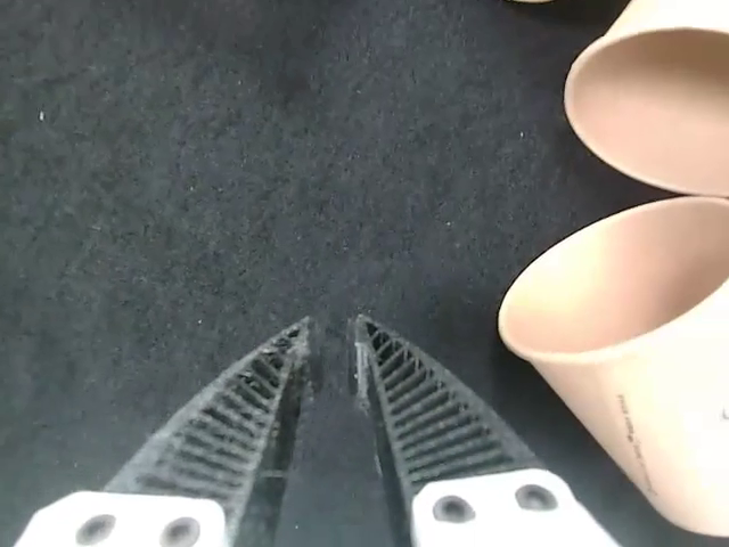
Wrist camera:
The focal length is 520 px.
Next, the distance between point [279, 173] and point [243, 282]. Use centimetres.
3.9 centimeters.
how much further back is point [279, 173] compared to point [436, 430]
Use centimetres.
8.4 centimeters.
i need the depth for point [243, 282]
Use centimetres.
17.8 centimeters.
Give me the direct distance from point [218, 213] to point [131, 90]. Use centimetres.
4.8 centimeters.
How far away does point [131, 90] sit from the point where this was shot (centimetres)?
17.1 centimeters.
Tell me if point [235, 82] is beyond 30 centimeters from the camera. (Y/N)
N.
